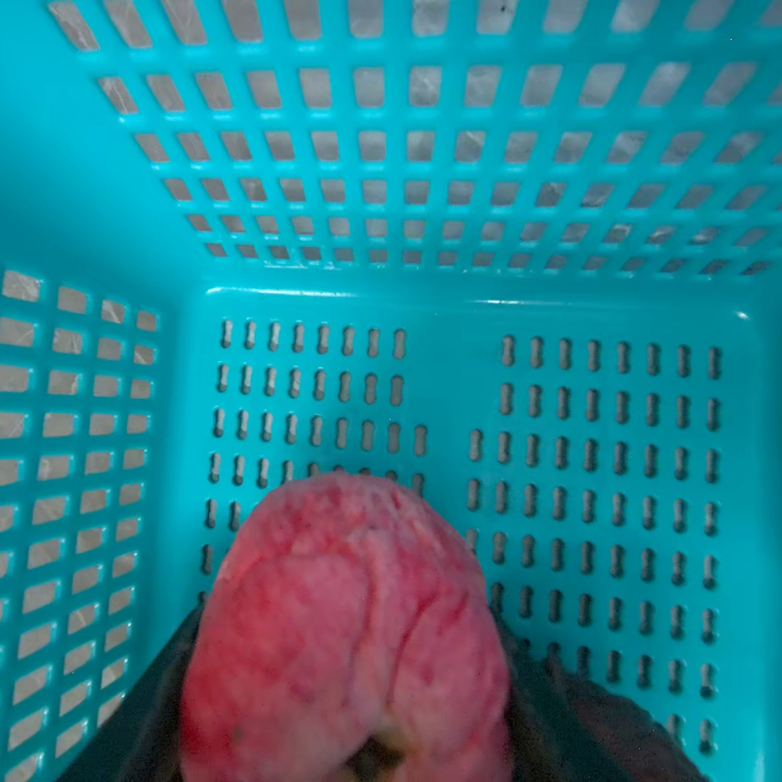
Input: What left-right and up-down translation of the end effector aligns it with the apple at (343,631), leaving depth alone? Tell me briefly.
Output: Move 1 mm to the left and 27 mm up.
